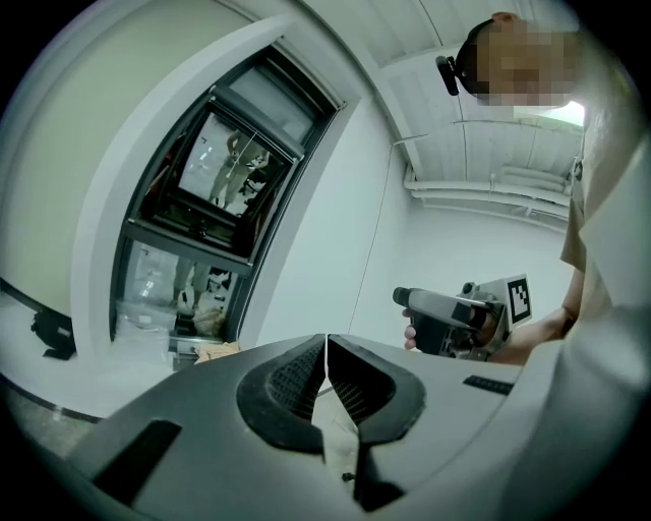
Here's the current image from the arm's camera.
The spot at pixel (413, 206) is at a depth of 196 cm.
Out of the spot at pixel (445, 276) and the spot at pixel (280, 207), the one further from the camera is the spot at pixel (445, 276).
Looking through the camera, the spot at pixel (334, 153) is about 82 cm away.
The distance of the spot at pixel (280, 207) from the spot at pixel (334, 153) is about 47 cm.
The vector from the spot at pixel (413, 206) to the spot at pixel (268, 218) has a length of 198 cm.
